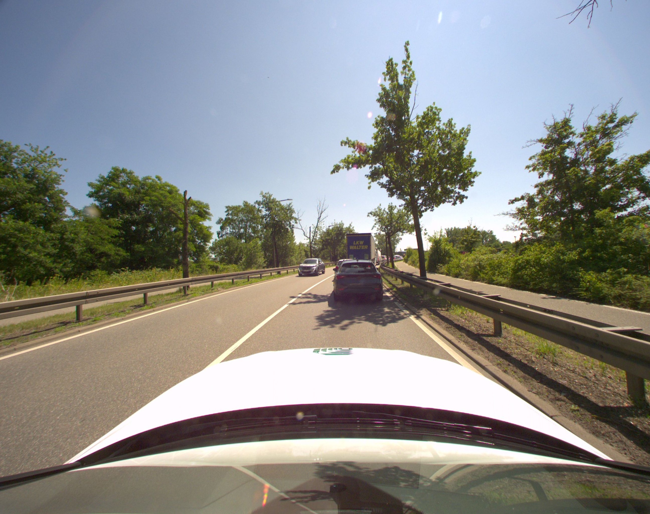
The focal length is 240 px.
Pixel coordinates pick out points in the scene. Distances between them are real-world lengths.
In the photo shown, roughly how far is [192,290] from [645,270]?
14478mm

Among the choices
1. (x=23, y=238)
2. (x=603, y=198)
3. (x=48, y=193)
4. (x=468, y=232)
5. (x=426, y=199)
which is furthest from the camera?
(x=468, y=232)

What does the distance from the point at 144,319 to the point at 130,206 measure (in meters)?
24.7

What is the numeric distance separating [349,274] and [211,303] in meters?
4.94

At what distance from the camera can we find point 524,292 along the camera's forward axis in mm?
7965

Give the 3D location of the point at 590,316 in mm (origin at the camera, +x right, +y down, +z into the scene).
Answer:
(5310, 1215, 4952)

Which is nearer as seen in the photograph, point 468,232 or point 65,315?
point 65,315

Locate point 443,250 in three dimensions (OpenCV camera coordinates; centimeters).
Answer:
(896, -41, 1905)

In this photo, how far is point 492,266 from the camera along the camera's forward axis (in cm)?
1108

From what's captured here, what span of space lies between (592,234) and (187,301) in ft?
43.3

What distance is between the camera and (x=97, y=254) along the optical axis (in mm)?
23461

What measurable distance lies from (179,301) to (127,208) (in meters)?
22.9

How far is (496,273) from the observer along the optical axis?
10373 millimetres

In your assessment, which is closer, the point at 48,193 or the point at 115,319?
the point at 115,319

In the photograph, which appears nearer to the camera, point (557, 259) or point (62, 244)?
point (557, 259)

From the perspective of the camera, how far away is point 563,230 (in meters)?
9.76

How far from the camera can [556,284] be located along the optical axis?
23.8ft

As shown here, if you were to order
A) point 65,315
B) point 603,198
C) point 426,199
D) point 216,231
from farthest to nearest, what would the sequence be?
point 216,231, point 426,199, point 603,198, point 65,315

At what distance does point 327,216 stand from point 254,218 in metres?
18.6

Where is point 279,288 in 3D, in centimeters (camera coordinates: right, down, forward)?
(-255, 166, 1250)

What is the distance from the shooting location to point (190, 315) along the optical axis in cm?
657

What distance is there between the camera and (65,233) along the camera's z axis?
55.8 ft

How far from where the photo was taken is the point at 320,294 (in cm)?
1028
